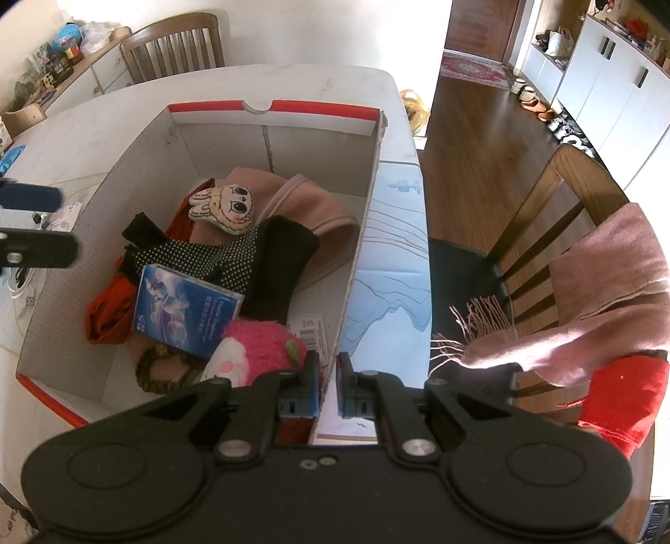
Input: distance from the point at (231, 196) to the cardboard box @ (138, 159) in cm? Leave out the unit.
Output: 10.4
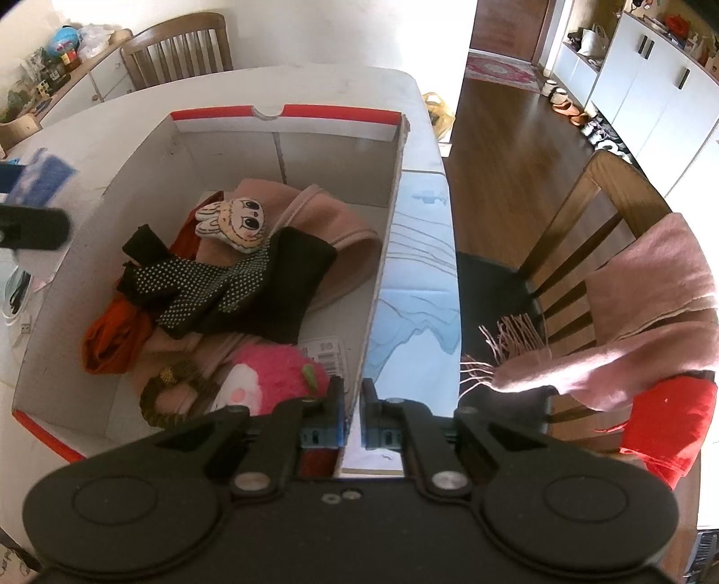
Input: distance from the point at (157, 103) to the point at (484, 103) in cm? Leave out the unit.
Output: 191.0
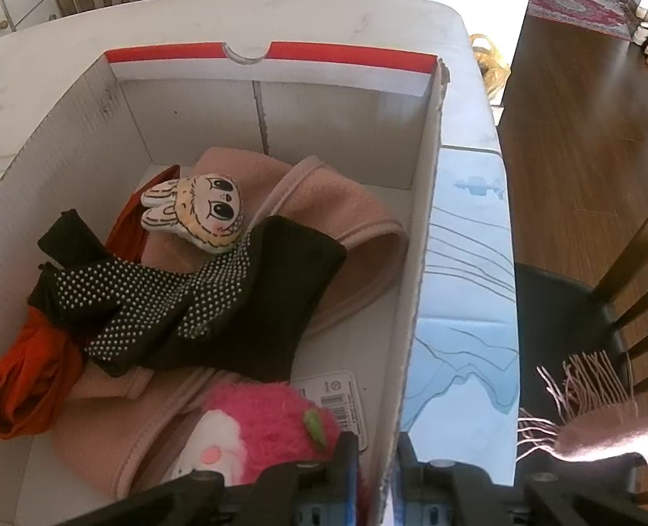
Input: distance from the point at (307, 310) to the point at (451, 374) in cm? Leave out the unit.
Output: 8.8
